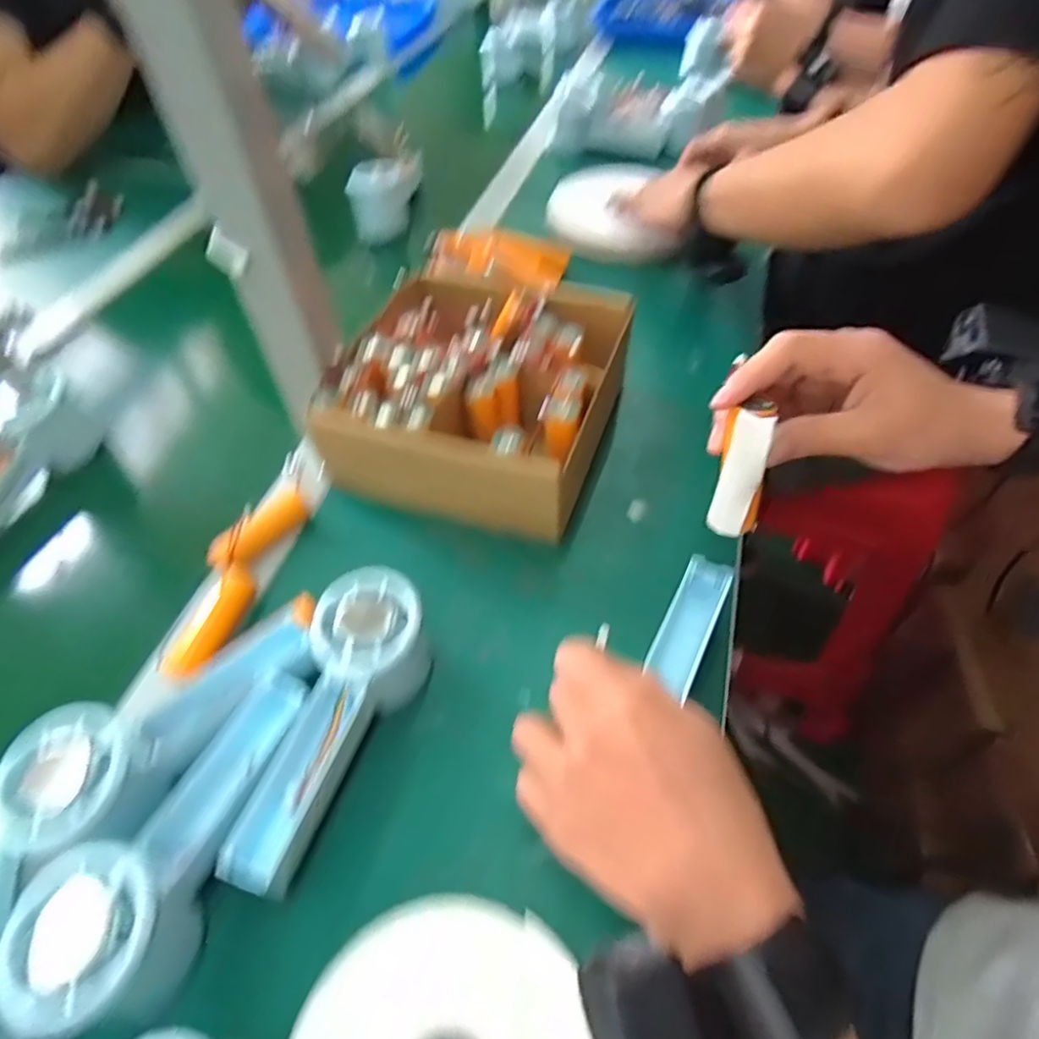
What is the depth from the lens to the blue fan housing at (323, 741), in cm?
32.5
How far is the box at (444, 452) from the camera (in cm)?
48.0
